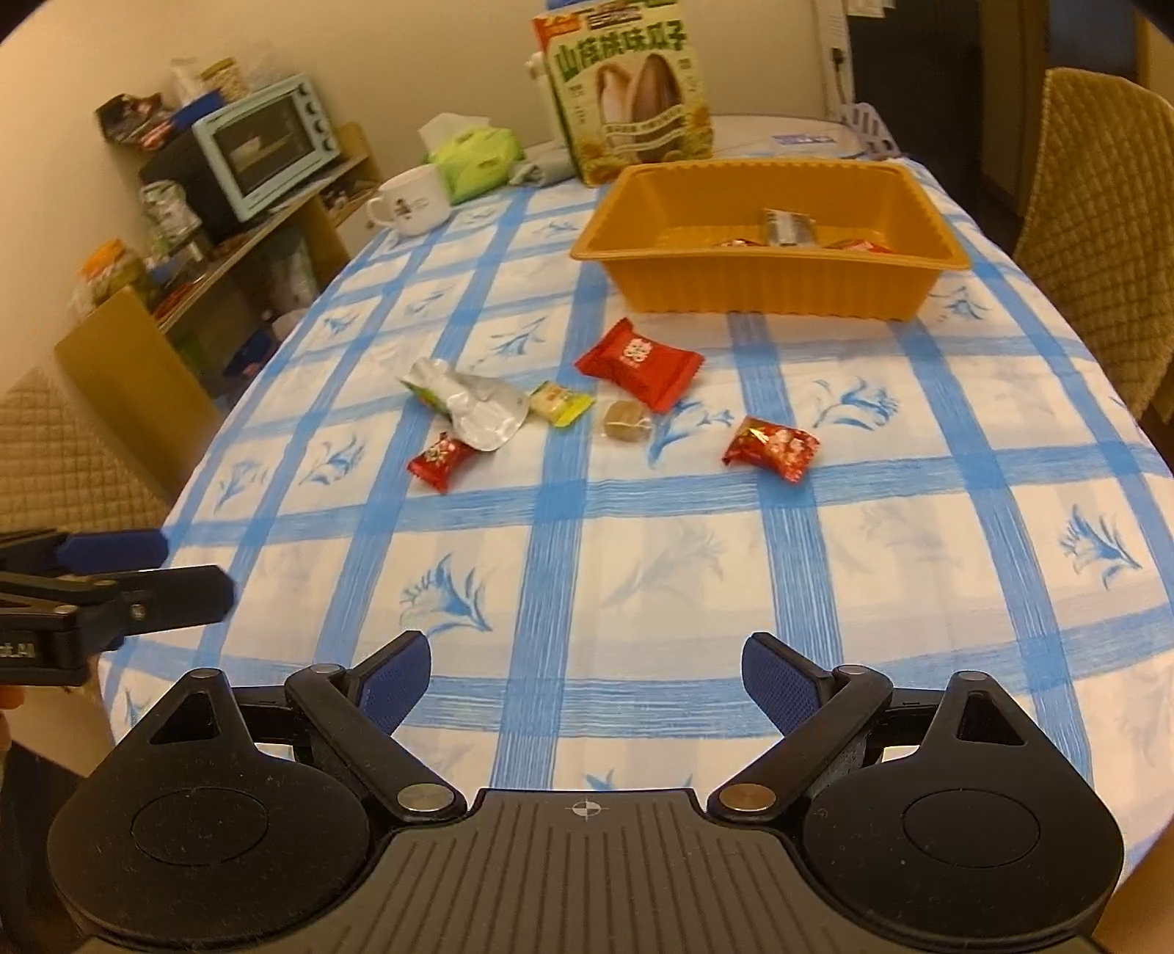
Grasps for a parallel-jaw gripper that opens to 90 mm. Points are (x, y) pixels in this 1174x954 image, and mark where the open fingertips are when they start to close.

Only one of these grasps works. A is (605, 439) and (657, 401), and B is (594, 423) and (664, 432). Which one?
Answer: B

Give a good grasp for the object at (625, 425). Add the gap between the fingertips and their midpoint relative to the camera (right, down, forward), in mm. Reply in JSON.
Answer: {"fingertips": [[591, 420], [670, 429]], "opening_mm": 50, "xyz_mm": [25, -49, 322]}

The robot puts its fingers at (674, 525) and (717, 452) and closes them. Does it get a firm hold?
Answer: No

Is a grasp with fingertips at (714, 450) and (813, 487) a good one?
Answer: Yes

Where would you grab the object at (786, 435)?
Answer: [[720, 437], [822, 482]]

